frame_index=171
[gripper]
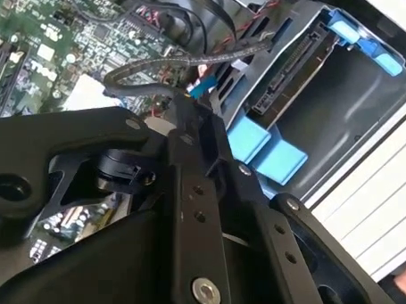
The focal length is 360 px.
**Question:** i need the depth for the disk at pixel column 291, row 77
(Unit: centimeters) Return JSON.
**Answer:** {"estimate_cm": 20.7}

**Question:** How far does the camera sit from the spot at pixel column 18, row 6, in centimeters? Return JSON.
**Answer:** {"estimate_cm": 30.2}

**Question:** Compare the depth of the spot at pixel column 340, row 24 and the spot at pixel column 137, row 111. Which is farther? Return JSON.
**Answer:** {"estimate": "spot at pixel column 137, row 111"}

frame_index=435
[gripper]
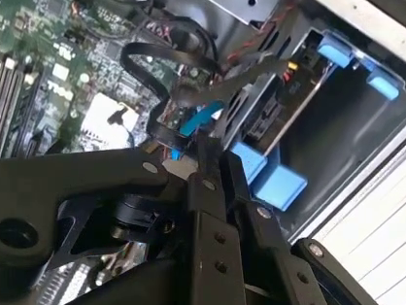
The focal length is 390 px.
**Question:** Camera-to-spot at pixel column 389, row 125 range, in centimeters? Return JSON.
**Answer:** {"estimate_cm": 21.4}

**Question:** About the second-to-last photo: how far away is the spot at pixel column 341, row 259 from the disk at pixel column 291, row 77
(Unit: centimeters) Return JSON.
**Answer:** {"estimate_cm": 12.4}

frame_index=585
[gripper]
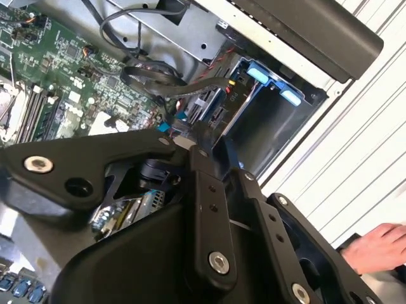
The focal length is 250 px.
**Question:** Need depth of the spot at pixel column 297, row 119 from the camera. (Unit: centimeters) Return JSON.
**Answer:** {"estimate_cm": 21.1}

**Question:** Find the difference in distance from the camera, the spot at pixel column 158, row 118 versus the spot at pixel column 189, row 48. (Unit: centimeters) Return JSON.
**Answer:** {"estimate_cm": 11.2}

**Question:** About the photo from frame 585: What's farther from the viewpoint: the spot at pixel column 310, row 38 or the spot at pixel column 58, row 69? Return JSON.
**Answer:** {"estimate": "spot at pixel column 58, row 69"}

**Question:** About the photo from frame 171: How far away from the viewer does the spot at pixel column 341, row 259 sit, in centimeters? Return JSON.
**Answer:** {"estimate_cm": 10.9}

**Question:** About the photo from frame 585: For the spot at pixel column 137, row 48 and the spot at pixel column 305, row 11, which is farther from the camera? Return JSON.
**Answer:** {"estimate": "spot at pixel column 137, row 48"}

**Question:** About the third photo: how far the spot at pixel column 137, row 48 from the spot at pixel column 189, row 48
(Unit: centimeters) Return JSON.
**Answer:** {"estimate_cm": 10.3}

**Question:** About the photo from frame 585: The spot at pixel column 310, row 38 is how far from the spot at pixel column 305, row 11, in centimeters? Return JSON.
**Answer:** {"estimate_cm": 1.6}

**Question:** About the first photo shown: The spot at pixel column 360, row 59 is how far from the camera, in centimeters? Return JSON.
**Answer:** {"estimate_cm": 25.9}

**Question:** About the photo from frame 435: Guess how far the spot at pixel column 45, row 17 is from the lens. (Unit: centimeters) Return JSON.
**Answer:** {"estimate_cm": 34.3}

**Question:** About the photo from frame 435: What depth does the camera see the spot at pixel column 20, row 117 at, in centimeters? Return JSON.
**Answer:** {"estimate_cm": 37.3}

